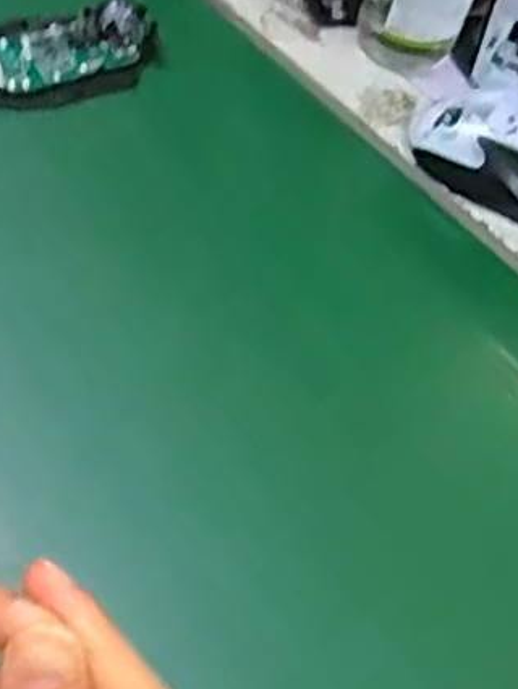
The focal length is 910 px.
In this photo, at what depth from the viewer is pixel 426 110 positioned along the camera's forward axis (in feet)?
1.843

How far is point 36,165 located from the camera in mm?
522

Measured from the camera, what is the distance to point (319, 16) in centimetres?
60.2

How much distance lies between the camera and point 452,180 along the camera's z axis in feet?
1.737

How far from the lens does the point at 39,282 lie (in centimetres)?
50.7

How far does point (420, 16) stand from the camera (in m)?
0.553

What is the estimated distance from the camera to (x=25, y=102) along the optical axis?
535 mm

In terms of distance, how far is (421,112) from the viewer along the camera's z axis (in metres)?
0.561

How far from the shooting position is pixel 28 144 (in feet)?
1.731

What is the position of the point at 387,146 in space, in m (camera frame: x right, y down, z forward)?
(0.074, -0.116, 0.552)
